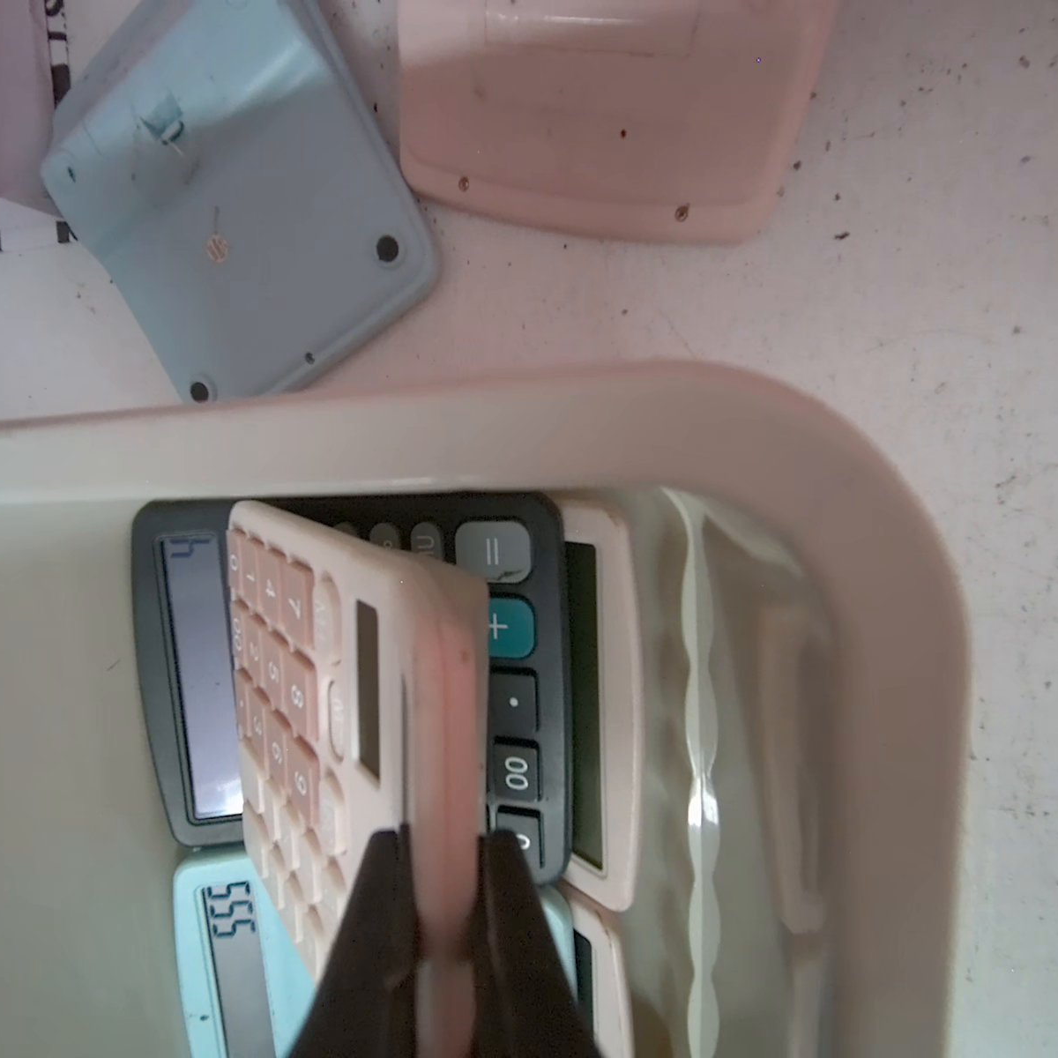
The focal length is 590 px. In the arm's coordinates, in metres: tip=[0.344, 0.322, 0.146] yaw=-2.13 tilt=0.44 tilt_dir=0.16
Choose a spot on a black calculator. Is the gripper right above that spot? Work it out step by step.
Black calculator: at (516, 696)
Where the gripper would land: (459, 866)
Gap right in the image ~ -0.008 m, ignoring height (the point only appears right of the landing spot because of the viewpoint)
Gap up in the image ~ -0.008 m, ignoring height (the point only appears above the landing spot because of the viewpoint)
Image right, in the arm's axes = (cos(yaw), sin(yaw)) = (cos(-2.13), sin(-2.13)) = (-0.531, -0.848)
Image up, in the arm's axes = (-sin(yaw), cos(yaw)) = (0.848, -0.531)
Move = gap right * image right + gap up * image up = -0.008 * (-0.531, -0.848) + (-0.008) * (0.848, -0.531) = (-0.003, 0.011) m
New position = tip + move = (0.344, 0.322) + (-0.003, 0.011) = (0.341, 0.333) m
Length of the move = sqrt((-0.003)**2 + 0.011**2) = 0.011 m
Lined up (within 0.02 m)? 0.011 < 0.02, so yes
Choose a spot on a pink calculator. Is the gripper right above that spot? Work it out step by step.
Pink calculator: at (362, 677)
Where the gripper would land: (459, 866)
Gap right in the image ~ -0.020 m
Gap up in the image ~ 0.025 m
Image right, in the arm's axes = (cos(yaw), sin(yaw)) = (cos(-2.13), sin(-2.13)) = (-0.531, -0.848)
Image up, in the arm's axes = (-sin(yaw), cos(yaw)) = (0.848, -0.531)
Move = gap right * image right + gap up * image up = -0.020 * (-0.531, -0.848) + 0.025 * (0.848, -0.531) = (0.032, 0.004) m
New position = tip + move = (0.344, 0.322) + (0.032, 0.004) = (0.376, 0.326) m
Length of the move = sqrt(0.032**2 + 0.004**2) = 0.032 m
Lined up (within 0.02 m)? 0.032 >= 0.02, so no
